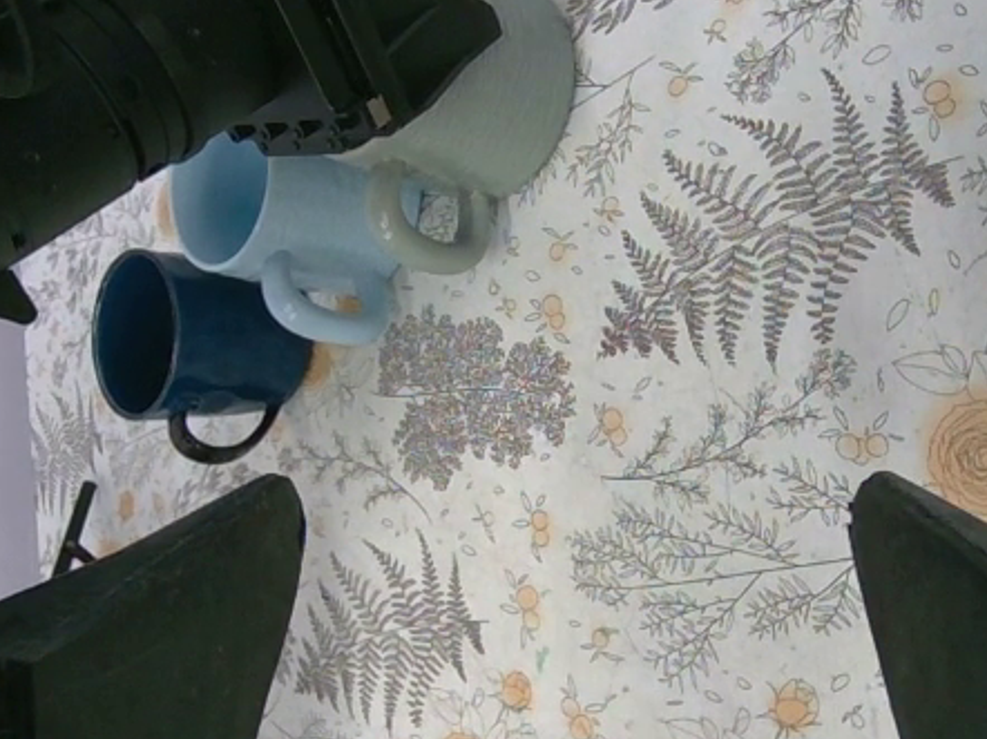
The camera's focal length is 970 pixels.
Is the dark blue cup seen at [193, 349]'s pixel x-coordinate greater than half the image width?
no
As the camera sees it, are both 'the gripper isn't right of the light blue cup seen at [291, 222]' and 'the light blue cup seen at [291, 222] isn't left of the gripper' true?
no
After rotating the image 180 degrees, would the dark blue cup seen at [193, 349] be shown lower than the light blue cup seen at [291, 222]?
no
